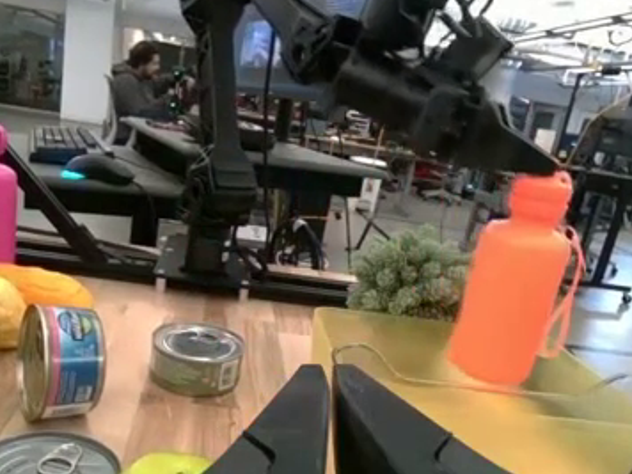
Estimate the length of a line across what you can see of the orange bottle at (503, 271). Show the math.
True size ≈ 7.5 cm
Opposite edges: (471, 263), (560, 287)
Size in pixels = √((560 - 471)² + (287 - 263)²) = 92 px
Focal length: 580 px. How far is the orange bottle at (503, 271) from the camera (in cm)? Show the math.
Depth = focal length · true size / size in pixels = 580 · 7.5 / 92 = 47.3 cm
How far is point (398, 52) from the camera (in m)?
0.509
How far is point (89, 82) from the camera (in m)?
4.884
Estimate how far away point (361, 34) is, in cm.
51.3
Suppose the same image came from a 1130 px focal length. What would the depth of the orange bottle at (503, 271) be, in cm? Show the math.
Depth = focal length · true size / size in pixels = 1130 · 7.5 / 92 = 92.1 cm
